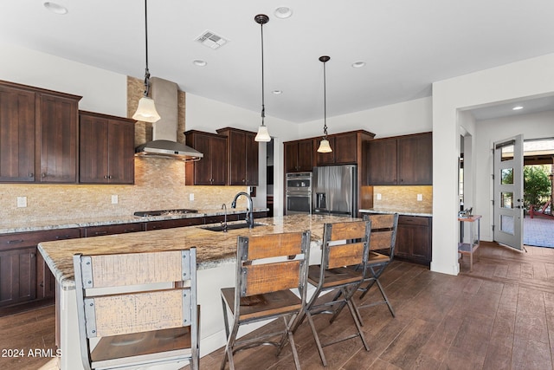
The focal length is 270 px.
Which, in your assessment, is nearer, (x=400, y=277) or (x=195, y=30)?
(x=195, y=30)

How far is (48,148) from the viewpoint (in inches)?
121

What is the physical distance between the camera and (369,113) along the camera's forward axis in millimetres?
5691

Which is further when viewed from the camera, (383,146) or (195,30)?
(383,146)

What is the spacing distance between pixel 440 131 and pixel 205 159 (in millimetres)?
3750

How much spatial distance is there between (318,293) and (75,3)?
127 inches

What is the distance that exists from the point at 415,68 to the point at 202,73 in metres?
2.99

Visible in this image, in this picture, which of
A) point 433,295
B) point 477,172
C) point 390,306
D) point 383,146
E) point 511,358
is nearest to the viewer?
point 511,358

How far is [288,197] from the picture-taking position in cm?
625

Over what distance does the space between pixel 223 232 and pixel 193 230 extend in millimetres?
280

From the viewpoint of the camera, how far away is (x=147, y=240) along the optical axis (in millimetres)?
1932

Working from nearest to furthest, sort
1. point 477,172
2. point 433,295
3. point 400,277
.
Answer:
point 433,295, point 400,277, point 477,172

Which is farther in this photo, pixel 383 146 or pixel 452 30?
pixel 383 146

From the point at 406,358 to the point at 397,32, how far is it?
3.03 meters

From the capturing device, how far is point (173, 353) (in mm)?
1195

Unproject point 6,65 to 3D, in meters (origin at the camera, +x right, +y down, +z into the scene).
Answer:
(-3.09, -1.36, 3.10)

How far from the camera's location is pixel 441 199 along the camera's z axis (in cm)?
412

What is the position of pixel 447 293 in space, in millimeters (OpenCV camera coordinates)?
(2051, 1305, 3275)

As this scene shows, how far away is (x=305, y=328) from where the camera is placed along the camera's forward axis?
8.02 feet

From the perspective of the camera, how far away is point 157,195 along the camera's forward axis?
14.3 ft

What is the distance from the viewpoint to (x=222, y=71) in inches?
152

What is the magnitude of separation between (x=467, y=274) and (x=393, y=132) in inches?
108

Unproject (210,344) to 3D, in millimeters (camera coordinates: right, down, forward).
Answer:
(-498, 1197, 2041)
